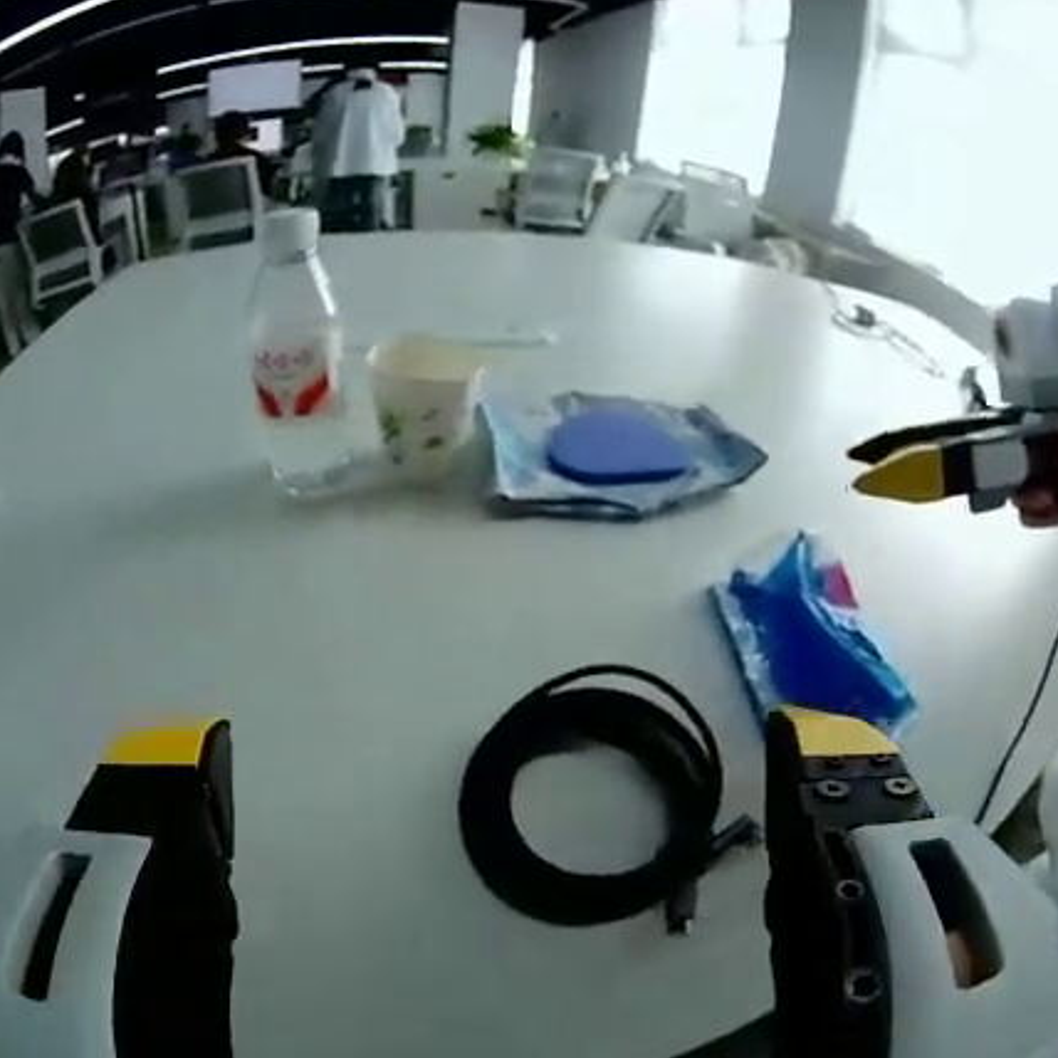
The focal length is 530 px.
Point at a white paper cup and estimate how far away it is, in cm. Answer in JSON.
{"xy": [423, 416], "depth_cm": 30.5}
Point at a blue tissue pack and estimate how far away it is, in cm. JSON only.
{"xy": [804, 646], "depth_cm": 23.7}
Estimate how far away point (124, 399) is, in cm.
41.9
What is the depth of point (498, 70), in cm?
409.9
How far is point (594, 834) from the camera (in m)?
0.181
